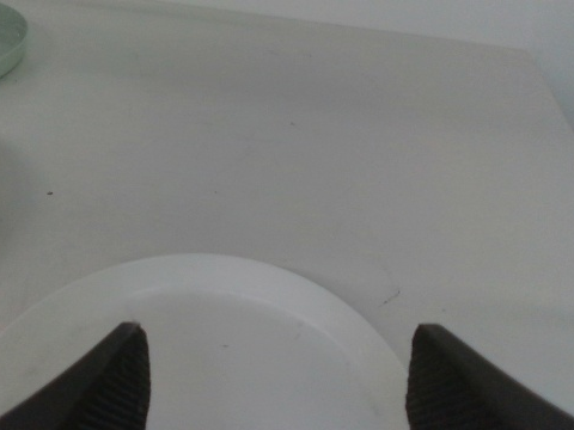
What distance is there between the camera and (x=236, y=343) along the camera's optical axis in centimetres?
24.9

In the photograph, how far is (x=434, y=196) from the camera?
0.37 m

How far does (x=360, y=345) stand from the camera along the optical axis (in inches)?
9.81

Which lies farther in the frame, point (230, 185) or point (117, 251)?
point (230, 185)

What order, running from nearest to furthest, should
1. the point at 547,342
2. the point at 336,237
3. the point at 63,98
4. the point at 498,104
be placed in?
the point at 547,342
the point at 336,237
the point at 63,98
the point at 498,104

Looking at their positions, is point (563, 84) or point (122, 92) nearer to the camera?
point (122, 92)

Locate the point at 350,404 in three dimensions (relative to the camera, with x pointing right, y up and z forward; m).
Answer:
(0.027, -0.081, 0.233)

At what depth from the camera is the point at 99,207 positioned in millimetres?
320

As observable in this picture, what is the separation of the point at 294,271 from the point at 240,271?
0.04 meters

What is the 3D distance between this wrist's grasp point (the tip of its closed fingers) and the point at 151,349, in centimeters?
14.0

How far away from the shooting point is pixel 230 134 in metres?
0.40

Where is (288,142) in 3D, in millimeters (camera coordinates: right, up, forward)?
(1, 54, 404)

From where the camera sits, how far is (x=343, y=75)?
50.2 cm

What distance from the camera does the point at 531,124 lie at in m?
0.47

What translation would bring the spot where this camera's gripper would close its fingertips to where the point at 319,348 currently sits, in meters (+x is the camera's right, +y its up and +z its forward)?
(0.016, -0.031, 0.134)

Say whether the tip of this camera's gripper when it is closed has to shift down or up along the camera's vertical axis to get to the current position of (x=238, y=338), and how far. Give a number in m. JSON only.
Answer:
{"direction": "down", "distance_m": 0.026}

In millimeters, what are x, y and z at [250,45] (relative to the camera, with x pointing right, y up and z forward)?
(-36, 166, 531)

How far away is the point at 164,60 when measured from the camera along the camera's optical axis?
19.11 inches

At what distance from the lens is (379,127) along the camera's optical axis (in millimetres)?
437

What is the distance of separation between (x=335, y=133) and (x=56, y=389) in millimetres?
360

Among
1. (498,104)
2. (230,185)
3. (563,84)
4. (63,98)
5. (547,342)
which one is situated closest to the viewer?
(547,342)

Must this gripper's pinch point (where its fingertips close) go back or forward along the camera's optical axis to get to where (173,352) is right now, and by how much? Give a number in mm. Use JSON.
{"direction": "forward", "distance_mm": 122}

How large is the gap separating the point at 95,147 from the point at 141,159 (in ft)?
0.12

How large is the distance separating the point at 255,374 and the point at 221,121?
0.23m

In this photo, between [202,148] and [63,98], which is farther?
[63,98]

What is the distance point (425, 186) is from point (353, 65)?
19.0 cm
